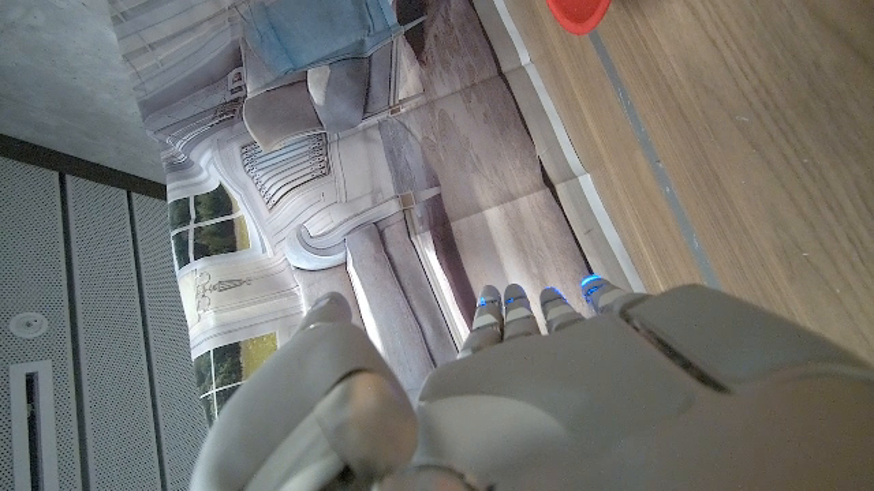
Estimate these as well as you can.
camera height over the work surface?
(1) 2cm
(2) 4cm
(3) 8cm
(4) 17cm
4

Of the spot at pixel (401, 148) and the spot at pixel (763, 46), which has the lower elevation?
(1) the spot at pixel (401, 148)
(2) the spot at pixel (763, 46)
2

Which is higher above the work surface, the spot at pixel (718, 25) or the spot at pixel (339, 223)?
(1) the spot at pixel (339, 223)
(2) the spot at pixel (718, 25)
1

